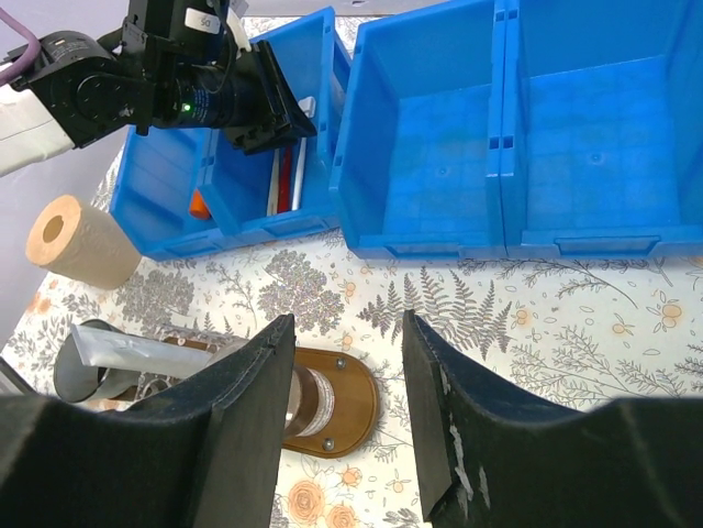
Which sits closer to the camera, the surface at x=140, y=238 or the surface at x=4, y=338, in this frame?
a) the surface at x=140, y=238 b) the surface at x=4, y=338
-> a
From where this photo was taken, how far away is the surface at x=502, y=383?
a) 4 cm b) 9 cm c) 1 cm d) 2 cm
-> b
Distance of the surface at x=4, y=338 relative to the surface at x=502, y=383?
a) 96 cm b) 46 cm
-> a
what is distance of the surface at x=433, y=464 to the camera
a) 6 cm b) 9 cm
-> b
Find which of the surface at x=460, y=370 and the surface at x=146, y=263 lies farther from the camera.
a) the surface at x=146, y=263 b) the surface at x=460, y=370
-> a
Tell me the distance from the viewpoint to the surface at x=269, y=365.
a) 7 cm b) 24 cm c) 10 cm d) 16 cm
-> c
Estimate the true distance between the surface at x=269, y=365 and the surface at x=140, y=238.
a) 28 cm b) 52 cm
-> b
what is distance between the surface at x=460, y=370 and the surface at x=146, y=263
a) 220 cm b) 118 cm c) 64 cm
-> c
